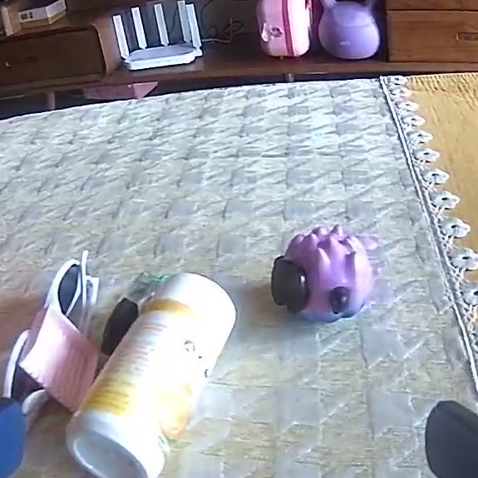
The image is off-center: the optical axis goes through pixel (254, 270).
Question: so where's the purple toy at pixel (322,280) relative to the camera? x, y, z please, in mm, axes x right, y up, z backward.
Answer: [47, -10, -310]

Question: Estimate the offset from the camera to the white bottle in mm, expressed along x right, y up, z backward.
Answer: [-37, -61, -250]

